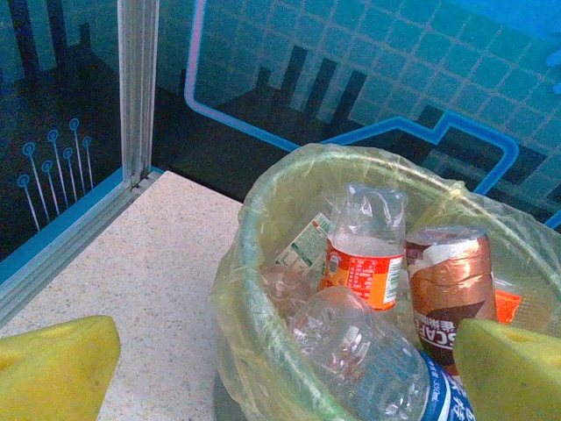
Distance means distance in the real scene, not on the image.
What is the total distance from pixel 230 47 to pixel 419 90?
266 millimetres

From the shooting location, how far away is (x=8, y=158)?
15.31 inches

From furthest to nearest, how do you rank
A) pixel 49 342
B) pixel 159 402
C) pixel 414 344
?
pixel 159 402 → pixel 414 344 → pixel 49 342

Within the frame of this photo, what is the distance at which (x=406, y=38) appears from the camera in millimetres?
415

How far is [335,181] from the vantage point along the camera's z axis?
32.6cm

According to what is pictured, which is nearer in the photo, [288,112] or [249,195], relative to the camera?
[249,195]

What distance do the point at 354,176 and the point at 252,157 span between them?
0.29 metres

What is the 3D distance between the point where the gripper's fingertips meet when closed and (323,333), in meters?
0.12

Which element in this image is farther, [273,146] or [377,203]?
[273,146]

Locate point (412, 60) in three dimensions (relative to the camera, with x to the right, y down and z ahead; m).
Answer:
(0.166, -0.189, 0.427)

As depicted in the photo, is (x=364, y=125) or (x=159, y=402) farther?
(x=364, y=125)

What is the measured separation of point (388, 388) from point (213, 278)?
1.171ft

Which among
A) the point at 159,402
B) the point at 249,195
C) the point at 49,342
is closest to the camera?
the point at 49,342

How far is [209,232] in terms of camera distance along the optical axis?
0.57m

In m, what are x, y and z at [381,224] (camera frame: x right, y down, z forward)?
(0.073, 0.010, 0.245)

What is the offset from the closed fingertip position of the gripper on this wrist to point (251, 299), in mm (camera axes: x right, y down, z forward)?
(-17, 13, 87)

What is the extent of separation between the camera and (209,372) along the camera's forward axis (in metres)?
0.41

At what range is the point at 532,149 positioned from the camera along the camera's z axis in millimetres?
449

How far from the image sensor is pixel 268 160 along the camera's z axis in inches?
22.75

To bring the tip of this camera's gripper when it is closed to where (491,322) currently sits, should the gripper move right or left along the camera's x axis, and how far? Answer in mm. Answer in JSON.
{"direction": "right", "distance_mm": 52}

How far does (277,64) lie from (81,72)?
25.9cm

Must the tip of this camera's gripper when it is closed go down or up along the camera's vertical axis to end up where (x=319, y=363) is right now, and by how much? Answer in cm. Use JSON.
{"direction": "down", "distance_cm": 5.4}

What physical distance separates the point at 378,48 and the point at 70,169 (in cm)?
46.1

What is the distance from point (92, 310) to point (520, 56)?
600 millimetres

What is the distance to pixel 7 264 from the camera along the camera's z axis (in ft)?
1.45

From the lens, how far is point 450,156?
486mm

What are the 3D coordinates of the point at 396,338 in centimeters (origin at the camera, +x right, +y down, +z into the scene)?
(7.2, 8.0, 21.0)
